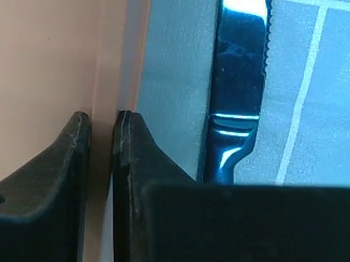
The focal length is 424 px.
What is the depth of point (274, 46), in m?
0.158
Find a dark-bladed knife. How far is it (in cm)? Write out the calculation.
Location: (245, 4)
Edge pixels: (219, 0), (269, 6)
Span in pixels = √((269 - 219)² + (6 - 0)²) = 50 px
Physical span ≈ 1.8 cm
Distance from the camera = focal length · physical span / span in pixels = 424 · 1.8 / 50 = 15.3 cm
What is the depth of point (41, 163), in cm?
9.5
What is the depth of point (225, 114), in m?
0.162
